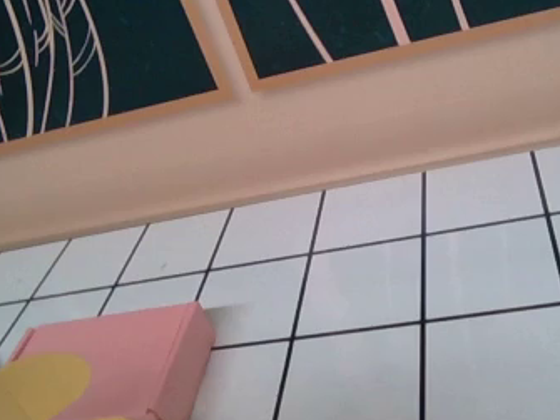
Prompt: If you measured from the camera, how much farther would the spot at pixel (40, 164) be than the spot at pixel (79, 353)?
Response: 25.1 cm

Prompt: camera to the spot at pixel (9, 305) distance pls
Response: 68.2 cm

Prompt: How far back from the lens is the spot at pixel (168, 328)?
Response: 49.0 cm

